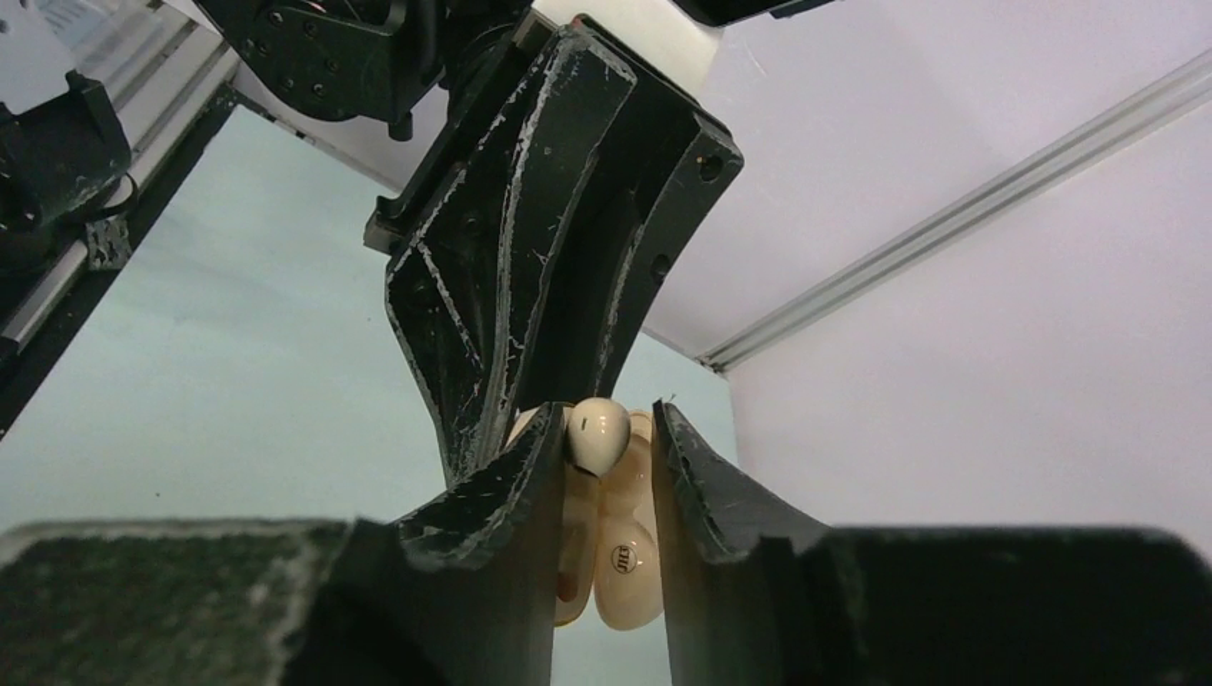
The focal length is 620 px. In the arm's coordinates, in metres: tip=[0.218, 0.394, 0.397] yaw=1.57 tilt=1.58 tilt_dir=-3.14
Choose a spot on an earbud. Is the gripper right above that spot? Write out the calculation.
Earbud: at (599, 422)
Where the gripper would land: (609, 416)
Gap right in the picture ≈ -0.008 m
Gap up in the picture ≈ -0.008 m
Picture right, in the arm's axes = (cos(yaw), sin(yaw)) = (cos(1.57), sin(1.57)) = (0.001, 1.000)
Picture up, in the arm's axes = (-sin(yaw), cos(yaw)) = (-1.000, 0.001)
Move = gap right × picture right + gap up × picture up = -0.008 × (0.001, 1.000) + (-0.008) × (-1.000, 0.001) = (0.008, -0.008) m
New position = tip + move = (0.218, 0.394) + (0.008, -0.008) = (0.226, 0.386) m
Distance to move = √(0.008² + (-0.008)²) = 0.011 m
Lined up (within 0.02 m)? 0.011 < 0.02, so yes
